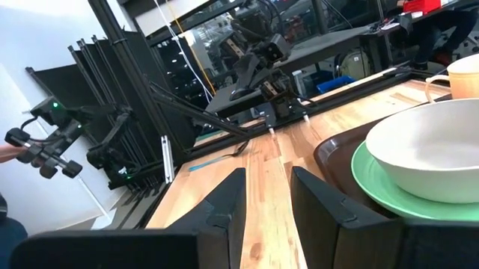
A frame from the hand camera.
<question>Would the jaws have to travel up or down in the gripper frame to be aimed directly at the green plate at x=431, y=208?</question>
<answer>down</answer>
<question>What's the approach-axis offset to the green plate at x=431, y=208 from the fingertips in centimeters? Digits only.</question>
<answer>12.9</answer>
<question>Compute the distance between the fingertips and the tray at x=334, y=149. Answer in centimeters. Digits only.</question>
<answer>41.5</answer>
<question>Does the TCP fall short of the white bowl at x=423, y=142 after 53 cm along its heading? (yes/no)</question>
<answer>No.</answer>
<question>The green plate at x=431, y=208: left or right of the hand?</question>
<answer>right</answer>
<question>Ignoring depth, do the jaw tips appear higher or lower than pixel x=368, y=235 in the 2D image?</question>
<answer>Higher.</answer>
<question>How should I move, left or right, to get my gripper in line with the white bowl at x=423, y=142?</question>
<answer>right</answer>
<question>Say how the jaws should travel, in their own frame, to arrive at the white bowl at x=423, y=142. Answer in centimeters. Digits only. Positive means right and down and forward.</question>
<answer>[25.5, 7.9, 23.2]</answer>
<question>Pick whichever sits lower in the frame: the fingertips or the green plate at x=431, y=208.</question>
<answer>The green plate at x=431, y=208.</answer>
